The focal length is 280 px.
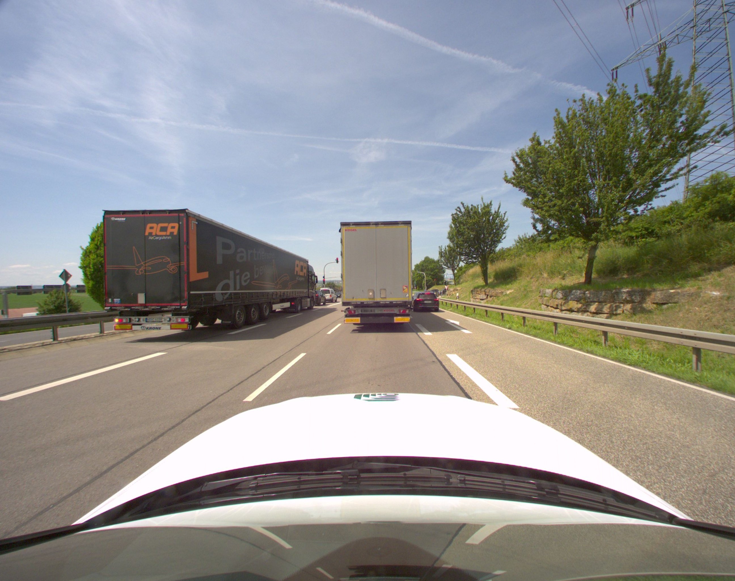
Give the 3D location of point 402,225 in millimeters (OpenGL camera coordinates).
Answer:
(1055, 2227, -9809)

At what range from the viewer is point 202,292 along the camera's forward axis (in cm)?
888

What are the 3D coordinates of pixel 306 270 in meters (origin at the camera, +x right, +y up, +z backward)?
(-5.09, 1.42, -21.31)

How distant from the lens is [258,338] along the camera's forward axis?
29.3 ft

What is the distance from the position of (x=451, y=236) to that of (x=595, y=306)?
44.8 feet

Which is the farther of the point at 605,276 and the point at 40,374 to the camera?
the point at 605,276

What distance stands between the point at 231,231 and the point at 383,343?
7378 millimetres

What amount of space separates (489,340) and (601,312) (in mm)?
5225

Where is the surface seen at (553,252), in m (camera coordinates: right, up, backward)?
(11.89, 2.37, -18.10)

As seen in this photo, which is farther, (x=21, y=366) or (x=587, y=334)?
(x=587, y=334)

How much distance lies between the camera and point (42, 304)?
36.5m

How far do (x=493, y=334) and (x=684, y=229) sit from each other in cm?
1043

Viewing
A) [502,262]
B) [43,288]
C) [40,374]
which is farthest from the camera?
[43,288]

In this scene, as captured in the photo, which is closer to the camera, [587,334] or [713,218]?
[587,334]

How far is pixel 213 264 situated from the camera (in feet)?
30.9

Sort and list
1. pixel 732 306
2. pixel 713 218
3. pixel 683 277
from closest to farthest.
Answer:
pixel 732 306 → pixel 683 277 → pixel 713 218

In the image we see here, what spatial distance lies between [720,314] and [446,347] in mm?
6959

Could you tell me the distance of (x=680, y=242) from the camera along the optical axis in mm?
10770

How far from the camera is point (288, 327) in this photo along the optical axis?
37.7 feet

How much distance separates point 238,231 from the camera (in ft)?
36.9

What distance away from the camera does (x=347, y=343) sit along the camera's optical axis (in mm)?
8026

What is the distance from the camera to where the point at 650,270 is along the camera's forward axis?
34.1 feet

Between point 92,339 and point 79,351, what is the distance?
4.53ft
